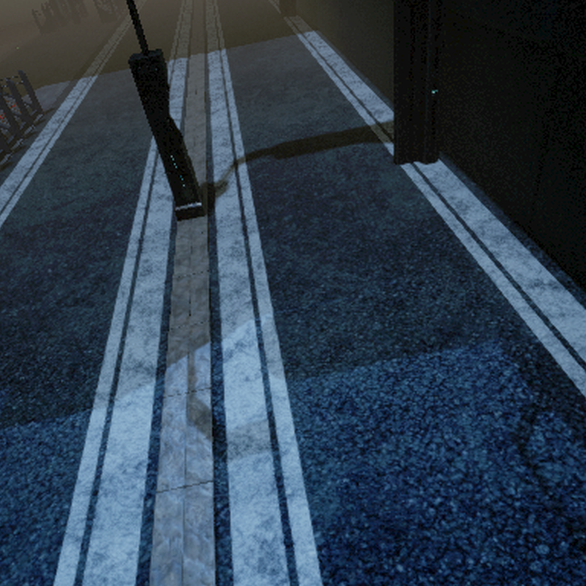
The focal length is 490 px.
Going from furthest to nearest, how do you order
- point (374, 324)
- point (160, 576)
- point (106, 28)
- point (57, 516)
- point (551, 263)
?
point (106, 28), point (551, 263), point (374, 324), point (57, 516), point (160, 576)

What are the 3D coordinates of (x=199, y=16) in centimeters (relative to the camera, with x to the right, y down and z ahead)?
(-500, -1448, 2872)

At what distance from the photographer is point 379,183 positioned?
9030mm

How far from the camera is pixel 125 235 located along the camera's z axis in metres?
8.90

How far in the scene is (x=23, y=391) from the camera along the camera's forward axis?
5884mm

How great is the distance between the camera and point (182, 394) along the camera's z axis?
17.7 feet

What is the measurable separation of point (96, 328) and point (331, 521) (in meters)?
4.37

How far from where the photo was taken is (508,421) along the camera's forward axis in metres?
4.48

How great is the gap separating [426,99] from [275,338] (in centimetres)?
525

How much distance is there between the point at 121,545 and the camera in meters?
4.01

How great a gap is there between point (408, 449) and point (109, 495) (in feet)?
9.47

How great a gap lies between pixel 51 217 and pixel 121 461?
6882 millimetres

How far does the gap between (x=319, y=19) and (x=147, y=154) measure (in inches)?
445

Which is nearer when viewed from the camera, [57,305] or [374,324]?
[374,324]

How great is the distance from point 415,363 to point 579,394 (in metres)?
1.59

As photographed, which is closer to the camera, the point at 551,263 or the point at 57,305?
the point at 551,263

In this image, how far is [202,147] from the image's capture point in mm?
11934

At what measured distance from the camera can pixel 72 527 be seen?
4.22 m

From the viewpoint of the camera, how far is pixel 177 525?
4.06m

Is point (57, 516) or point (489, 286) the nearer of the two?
point (57, 516)

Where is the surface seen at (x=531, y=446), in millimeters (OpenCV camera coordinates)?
(2155, 1392, 4231)

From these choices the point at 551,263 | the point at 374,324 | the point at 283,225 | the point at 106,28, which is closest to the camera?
the point at 374,324

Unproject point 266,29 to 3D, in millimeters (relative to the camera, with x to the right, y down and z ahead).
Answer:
(-1116, -10859, 22575)
